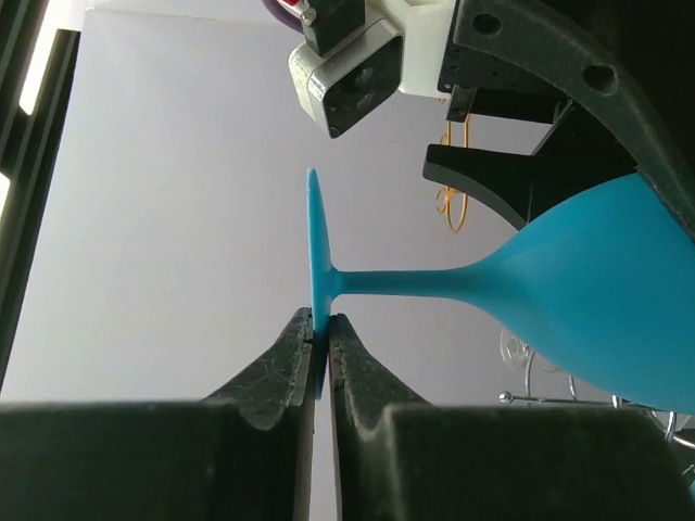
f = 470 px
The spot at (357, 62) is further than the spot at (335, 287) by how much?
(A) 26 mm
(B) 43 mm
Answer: B
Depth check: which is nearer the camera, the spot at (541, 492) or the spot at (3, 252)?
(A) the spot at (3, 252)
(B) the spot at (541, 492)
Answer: B
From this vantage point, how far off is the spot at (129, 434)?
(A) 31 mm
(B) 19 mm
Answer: A
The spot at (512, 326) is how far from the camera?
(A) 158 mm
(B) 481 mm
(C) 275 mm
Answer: A
